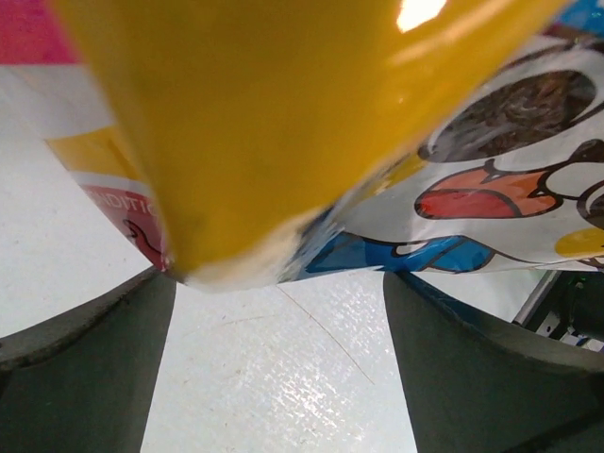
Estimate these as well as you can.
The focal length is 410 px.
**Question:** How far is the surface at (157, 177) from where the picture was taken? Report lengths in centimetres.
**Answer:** approx. 7.0 centimetres

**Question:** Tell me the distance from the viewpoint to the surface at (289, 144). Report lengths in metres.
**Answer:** approx. 0.063 metres

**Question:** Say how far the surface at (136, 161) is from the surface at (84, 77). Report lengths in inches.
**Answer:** approx. 0.6 inches

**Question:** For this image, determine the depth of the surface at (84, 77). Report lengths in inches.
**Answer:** approx. 2.3 inches

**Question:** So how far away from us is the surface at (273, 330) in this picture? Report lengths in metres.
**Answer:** approx. 0.250 metres

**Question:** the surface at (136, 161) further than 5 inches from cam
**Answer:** no

